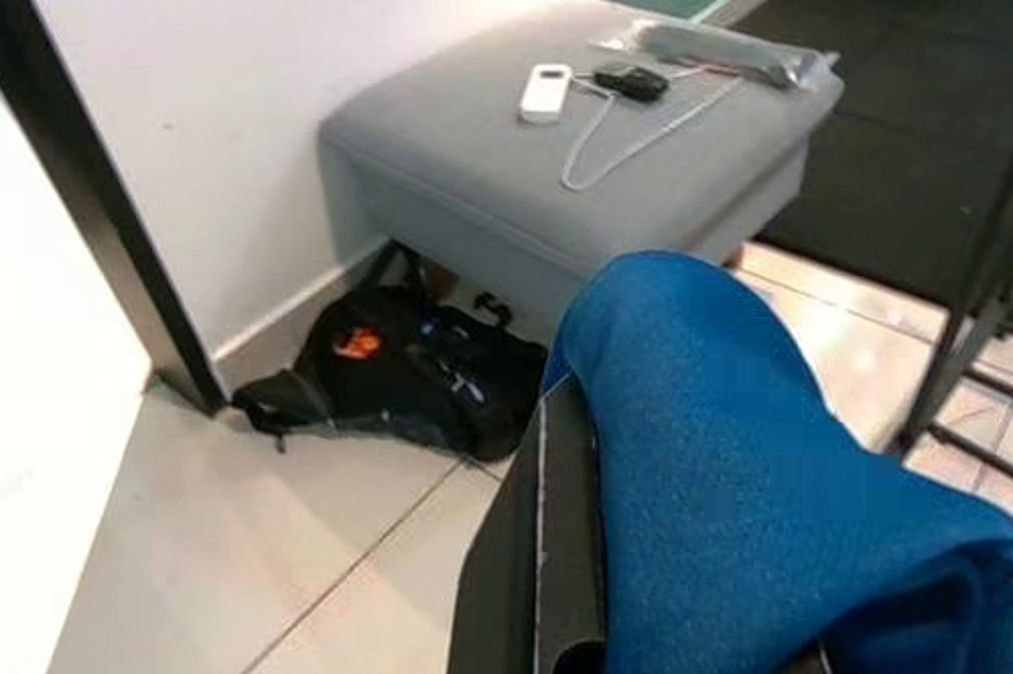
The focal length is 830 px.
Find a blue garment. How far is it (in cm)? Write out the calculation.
Position in the image: (760, 536)
Opposite edges: (605, 516), (1007, 516)
Apparent size = 1007 − 605 = 402 px
True size ≈ 3.4 cm
Distance from the camera = focal length × true size / apparent size = 830 × 3.4 / 402 = 7.0 cm
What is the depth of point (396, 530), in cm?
96.7
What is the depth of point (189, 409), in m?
1.139
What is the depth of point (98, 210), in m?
0.920
